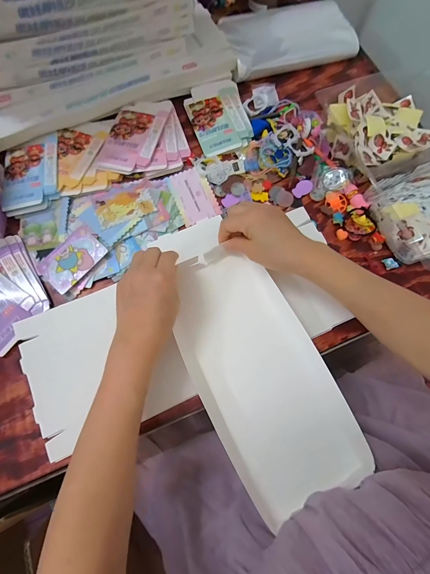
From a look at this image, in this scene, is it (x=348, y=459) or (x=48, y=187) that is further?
(x=48, y=187)

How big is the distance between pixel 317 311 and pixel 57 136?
500 millimetres

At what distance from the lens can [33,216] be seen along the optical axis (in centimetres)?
43.7

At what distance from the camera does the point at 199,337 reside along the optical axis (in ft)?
1.239

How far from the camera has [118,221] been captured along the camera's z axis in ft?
1.413

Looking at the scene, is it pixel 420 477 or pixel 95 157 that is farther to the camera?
pixel 95 157

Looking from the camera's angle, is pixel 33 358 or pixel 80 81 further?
pixel 80 81

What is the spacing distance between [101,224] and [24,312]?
162mm

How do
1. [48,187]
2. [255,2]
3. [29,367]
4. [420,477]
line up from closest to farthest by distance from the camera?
[420,477] < [29,367] < [48,187] < [255,2]

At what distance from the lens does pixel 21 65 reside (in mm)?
405

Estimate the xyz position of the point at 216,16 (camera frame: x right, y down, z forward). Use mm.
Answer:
(2, -558, 591)

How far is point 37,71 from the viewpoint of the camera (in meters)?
0.422

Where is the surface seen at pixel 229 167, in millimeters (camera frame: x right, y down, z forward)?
(24, -195, 468)

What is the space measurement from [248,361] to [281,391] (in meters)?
0.056

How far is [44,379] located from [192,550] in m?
0.290

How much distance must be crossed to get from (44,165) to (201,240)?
27.6 cm

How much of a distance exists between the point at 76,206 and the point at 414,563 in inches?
20.78

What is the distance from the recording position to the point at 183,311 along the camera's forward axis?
1.299ft

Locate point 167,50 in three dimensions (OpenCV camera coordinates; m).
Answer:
(-0.080, -0.395, 0.479)

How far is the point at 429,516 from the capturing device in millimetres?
206

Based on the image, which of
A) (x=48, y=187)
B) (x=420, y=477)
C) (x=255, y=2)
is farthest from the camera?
(x=255, y=2)

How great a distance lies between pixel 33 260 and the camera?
16.44 inches

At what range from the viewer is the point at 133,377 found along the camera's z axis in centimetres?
29.6
